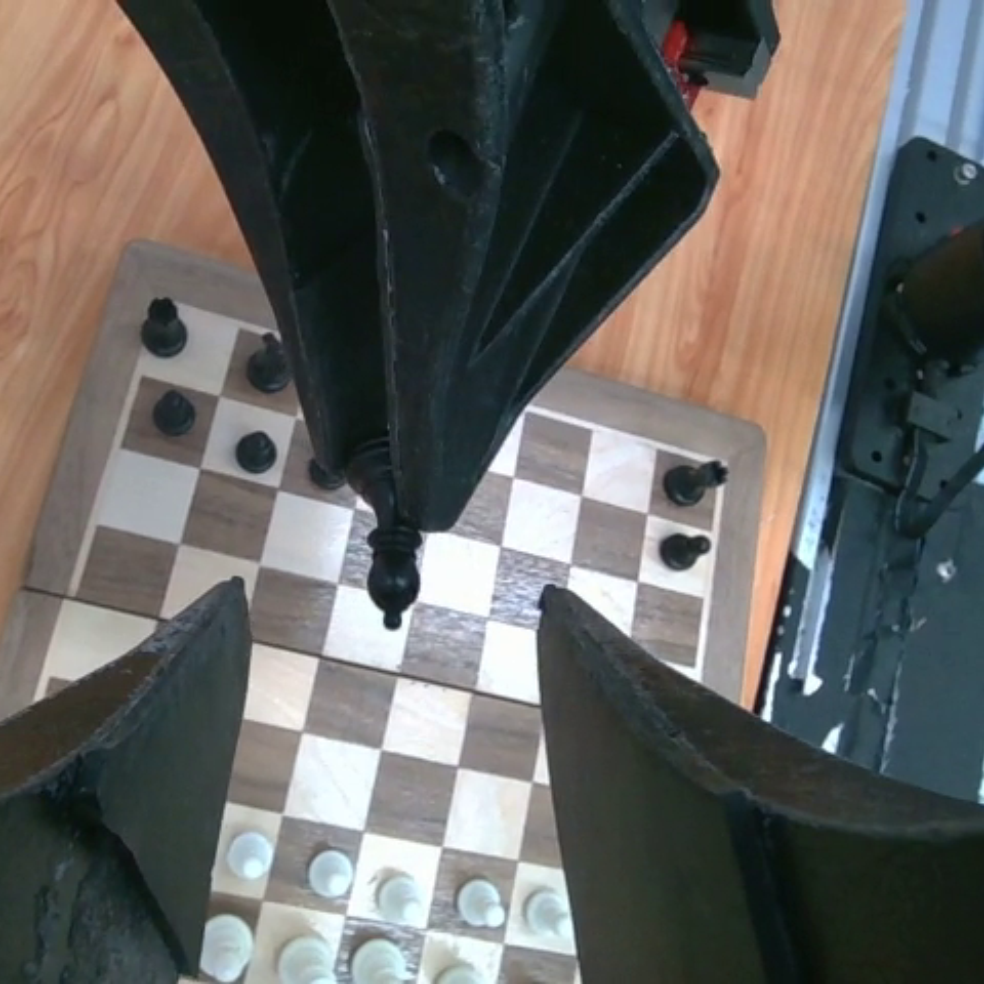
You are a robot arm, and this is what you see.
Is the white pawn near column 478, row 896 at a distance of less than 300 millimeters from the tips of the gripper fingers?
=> yes
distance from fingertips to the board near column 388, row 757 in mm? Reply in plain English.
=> Straight-line range from the fingertips to the board near column 388, row 757: 200 millimeters.
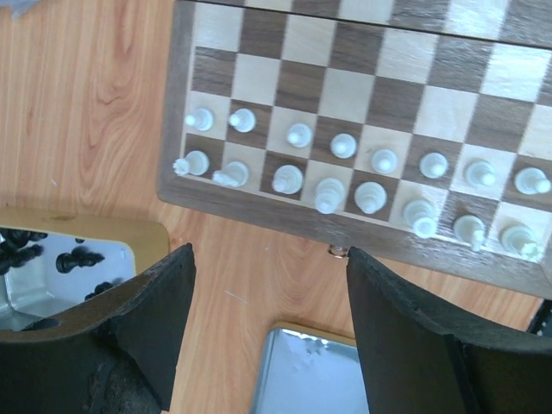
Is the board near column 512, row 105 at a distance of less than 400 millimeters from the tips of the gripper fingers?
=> yes
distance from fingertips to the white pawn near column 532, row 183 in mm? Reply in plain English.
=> Straight-line range from the fingertips to the white pawn near column 532, row 183: 161 millimeters.
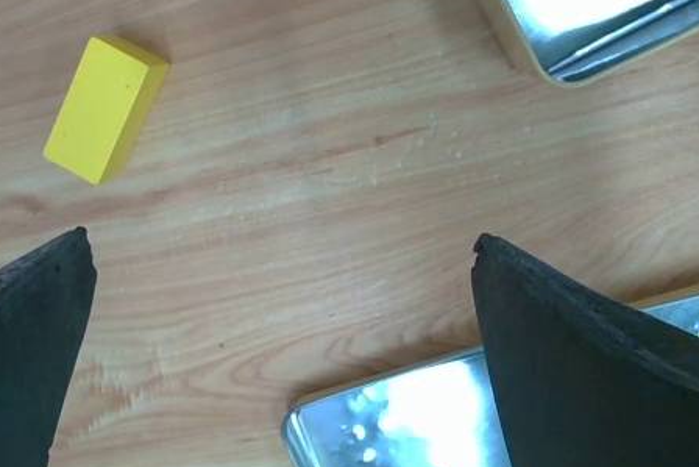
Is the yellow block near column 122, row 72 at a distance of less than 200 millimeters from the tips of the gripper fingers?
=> yes
